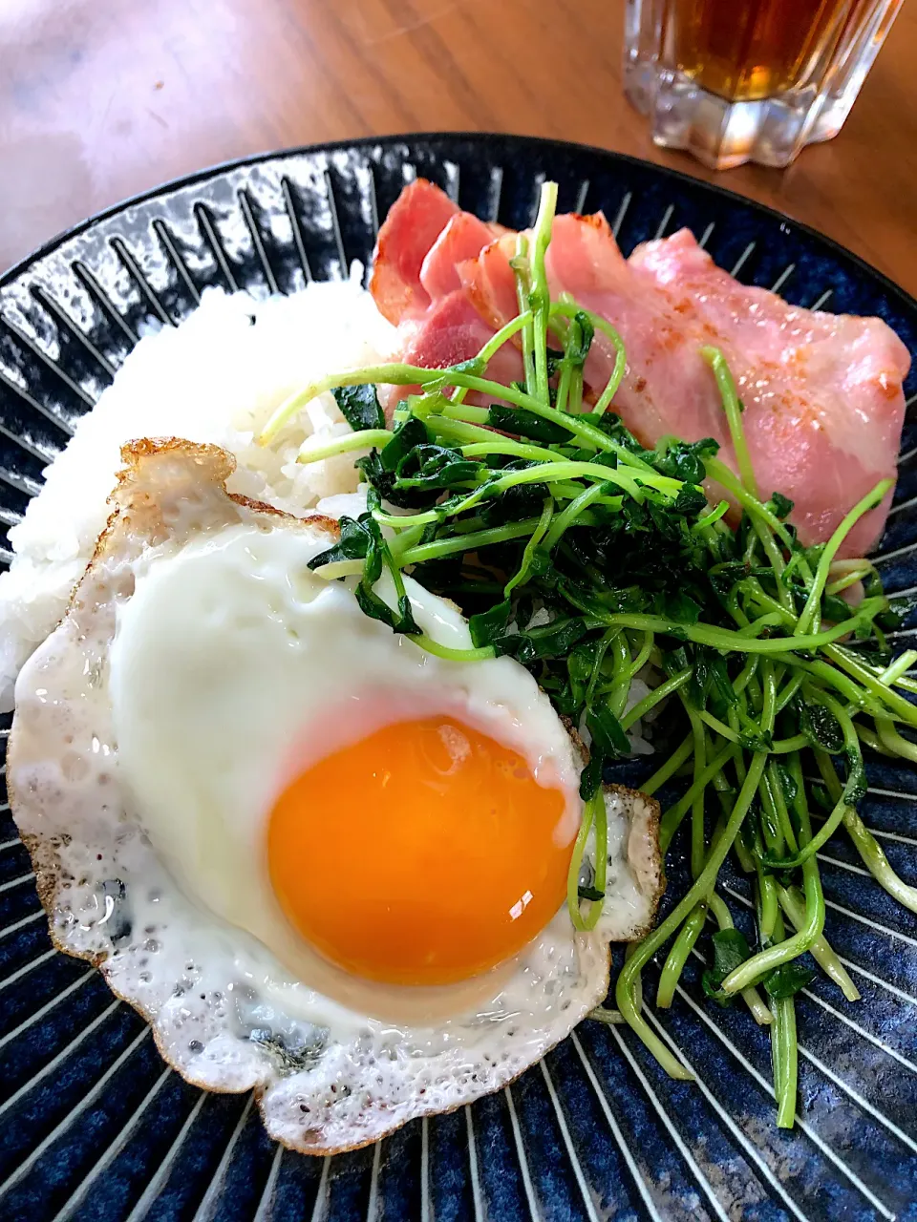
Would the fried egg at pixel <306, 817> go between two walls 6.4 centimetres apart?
No.
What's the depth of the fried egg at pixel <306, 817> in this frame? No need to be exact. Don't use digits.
Fifteen centimetres.
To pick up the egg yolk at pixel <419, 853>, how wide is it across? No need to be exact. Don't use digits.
Four centimetres.
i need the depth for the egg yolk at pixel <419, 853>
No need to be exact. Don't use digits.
Fifteen centimetres.
